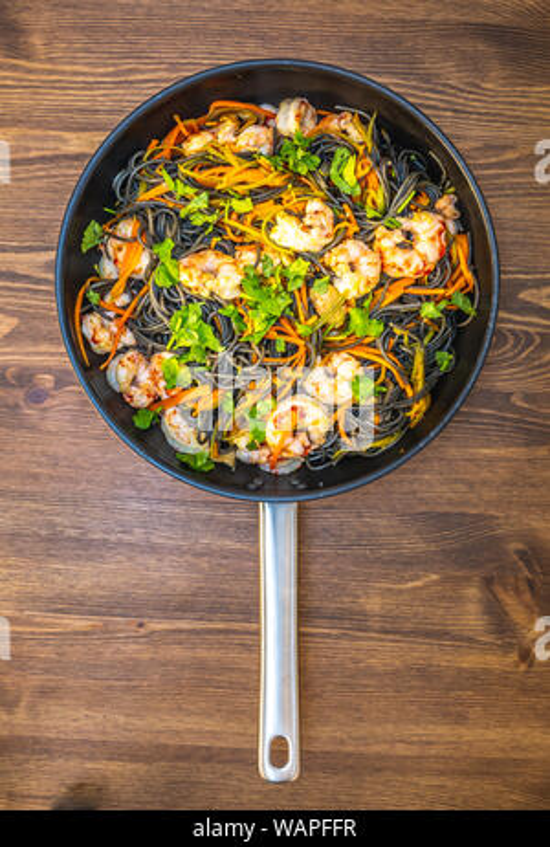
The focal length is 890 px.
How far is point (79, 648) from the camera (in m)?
0.66
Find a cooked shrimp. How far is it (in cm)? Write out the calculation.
Location: (233, 138)
Endpoints: (184, 142), (272, 136)
Span in pixels = √((272 - 184)² + (142 - 136)²) = 88 px
Physical span ≈ 5.7 cm
Depth = focal length · physical span / span in pixels = 890 · 5.7 / 88 = 57.6 cm
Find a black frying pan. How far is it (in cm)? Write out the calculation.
Location: (248, 477)
Endpoints: (270, 59), (292, 774)
Span in pixels = √((292 - 270)² + (774 - 59)²) = 715 px
Physical span ≈ 45.6 cm
Depth = focal length · physical span / span in pixels = 890 · 45.6 / 715 = 56.8 cm
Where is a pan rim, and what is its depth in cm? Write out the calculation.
Location: (275, 66)
Endpoints: (198, 74), (352, 488)
Span in pixels = √((352 - 198)² + (488 - 74)²) = 442 px
Physical span ≈ 26.9 cm
Depth = focal length · physical span / span in pixels = 890 · 26.9 / 442 = 54.2 cm
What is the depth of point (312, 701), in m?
0.66
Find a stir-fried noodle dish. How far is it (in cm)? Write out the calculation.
Location: (277, 285)
Endpoints: (76, 325), (468, 248)
Span in pixels = √((468 - 76)² + (325 - 248)²) = 399 px
Physical span ≈ 25.8 cm
Depth = focal length · physical span / span in pixels = 890 · 25.8 / 399 = 57.5 cm
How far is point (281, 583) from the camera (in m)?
0.59
